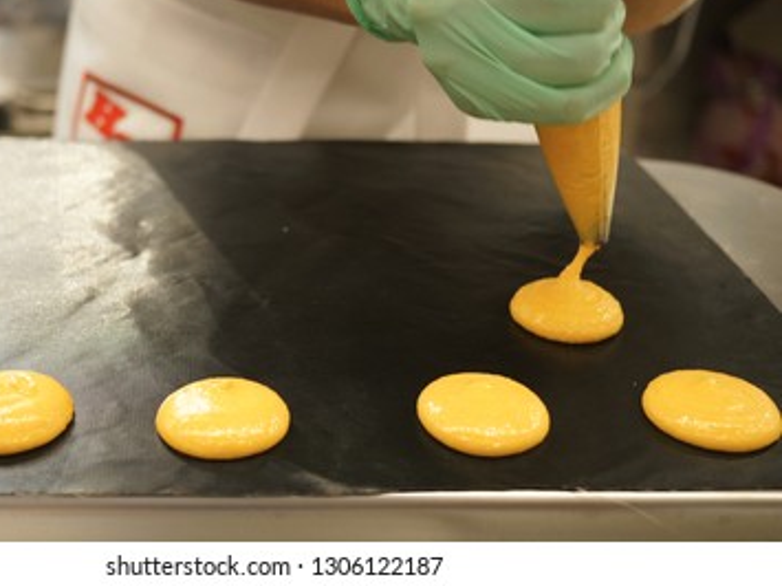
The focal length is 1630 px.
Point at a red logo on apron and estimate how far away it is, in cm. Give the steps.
Location: (120, 115)
Opposite edges: (78, 104), (179, 128)
Size in pixels = √((179 - 78)² + (128 - 104)²) = 104 px
True size ≈ 5.8 cm
Depth = focal length · true size / size in pixels = 1630 · 5.8 / 104 = 90.9 cm
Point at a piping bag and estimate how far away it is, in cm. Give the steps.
Location: (587, 170)
Opposite edges: (582, 122), (591, 245)
Size in pixels = √((591 - 582)² + (245 - 122)²) = 123 px
True size ≈ 5.2 cm
Depth = focal length · true size / size in pixels = 1630 · 5.2 / 123 = 68.9 cm
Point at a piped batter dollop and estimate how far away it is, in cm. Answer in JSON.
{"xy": [5, 413], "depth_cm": 62.7}
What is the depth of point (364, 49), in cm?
87.6
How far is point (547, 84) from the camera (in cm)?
65.2
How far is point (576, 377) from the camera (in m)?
0.675
